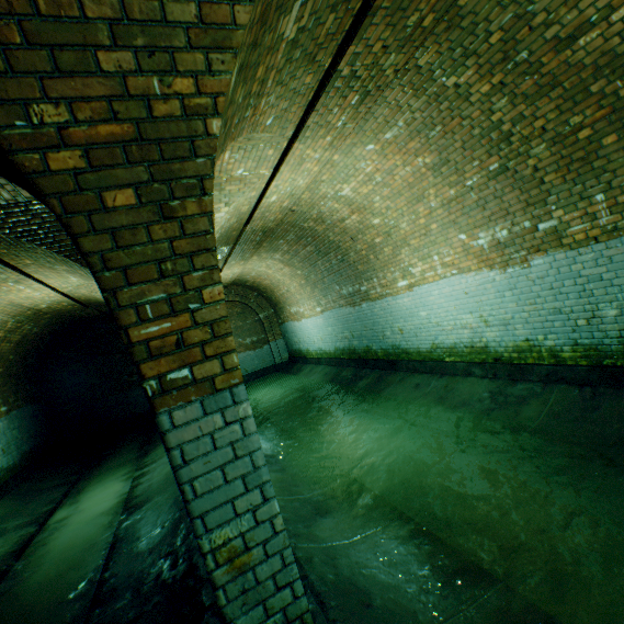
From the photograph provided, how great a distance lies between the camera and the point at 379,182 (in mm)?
6171

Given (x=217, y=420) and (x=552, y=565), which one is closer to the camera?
(x=217, y=420)

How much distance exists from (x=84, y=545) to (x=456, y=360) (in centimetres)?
724

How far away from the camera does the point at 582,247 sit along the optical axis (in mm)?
4279

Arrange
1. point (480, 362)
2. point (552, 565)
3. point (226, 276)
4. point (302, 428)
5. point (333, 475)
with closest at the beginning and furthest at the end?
point (552, 565)
point (333, 475)
point (480, 362)
point (302, 428)
point (226, 276)

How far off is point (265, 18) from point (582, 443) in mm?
5068

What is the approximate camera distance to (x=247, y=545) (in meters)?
1.88

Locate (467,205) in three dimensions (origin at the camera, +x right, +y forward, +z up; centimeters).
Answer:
(247, 544, 169)

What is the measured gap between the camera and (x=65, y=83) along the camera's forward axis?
4.89ft

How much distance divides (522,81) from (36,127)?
4479 mm

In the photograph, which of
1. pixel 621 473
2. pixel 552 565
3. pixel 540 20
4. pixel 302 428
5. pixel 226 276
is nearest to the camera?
pixel 552 565

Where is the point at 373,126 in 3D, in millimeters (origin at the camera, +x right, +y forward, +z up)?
(876, 4873, 2625)

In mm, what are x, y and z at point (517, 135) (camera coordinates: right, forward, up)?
(2558, 4236, 2201)

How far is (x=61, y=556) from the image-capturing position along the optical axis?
5823 mm

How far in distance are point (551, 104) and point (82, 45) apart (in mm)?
4450

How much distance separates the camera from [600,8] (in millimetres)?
2928

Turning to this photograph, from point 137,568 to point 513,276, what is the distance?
644cm

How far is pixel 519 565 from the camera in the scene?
2.93 m

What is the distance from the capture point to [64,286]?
28.0 feet

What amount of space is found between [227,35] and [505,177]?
14.3 ft

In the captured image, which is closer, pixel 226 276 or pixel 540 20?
pixel 540 20

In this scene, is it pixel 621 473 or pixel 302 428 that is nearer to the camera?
pixel 621 473

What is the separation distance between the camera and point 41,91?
147cm
